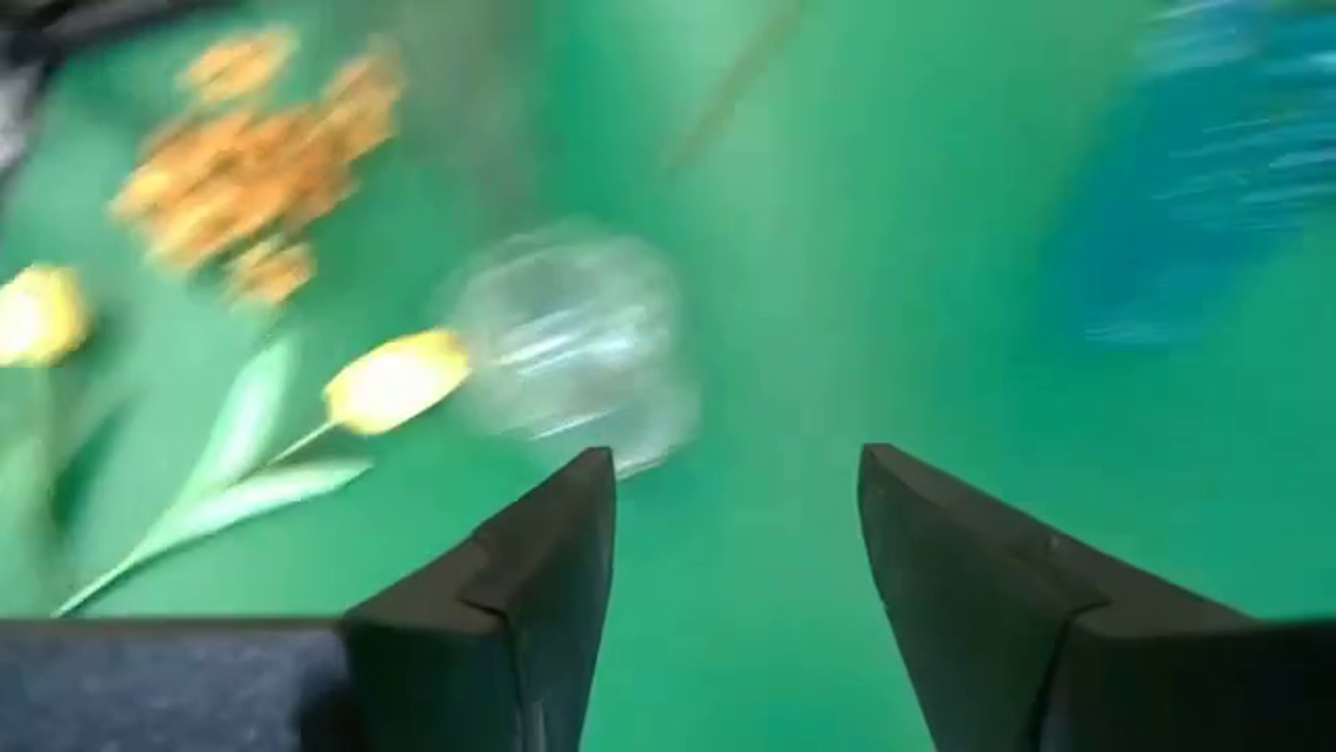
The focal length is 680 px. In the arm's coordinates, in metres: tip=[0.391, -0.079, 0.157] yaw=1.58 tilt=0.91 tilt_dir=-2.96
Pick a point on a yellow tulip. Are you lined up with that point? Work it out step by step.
Yellow tulip: at (410, 372)
Going straight down, the gripper lands at: (785, 637)
Offset right in the picture ≈ -0.143 m
Offset up in the picture ≈ 0.102 m
Picture right, in the arm's axes = (cos(yaw), sin(yaw)) = (cos(1.58), sin(1.58)) = (-0.009, 1.000)
Picture up, in the arm's axes = (-sin(yaw), cos(yaw)) = (-1.000, -0.009)
Move = offset right × picture right + offset up × picture up = -0.143 × (-0.009, 1.000) + 0.102 × (-1.000, -0.009) = (-0.101, -0.144) m
Goal = tip + move = (0.391, -0.079) + (-0.101, -0.144) = (0.290, -0.223) m
Length of the move = √((-0.101)² + (-0.144)²) = 0.176 m
Lined up (within 0.02 m)? 0.176 ≥ 0.02, so no
